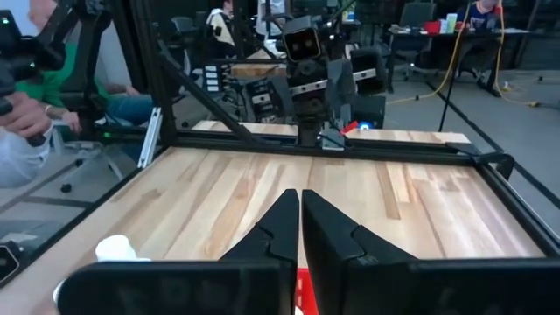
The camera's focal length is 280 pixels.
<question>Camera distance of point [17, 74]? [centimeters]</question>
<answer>50.9 cm</answer>
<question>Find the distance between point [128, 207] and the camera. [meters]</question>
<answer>0.523 m</answer>
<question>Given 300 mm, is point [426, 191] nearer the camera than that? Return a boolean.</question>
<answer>False</answer>
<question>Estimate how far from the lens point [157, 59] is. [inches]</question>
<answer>25.4 in</answer>
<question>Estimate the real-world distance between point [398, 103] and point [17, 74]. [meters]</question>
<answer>3.852 m</answer>
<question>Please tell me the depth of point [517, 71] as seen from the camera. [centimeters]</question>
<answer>456.5 cm</answer>
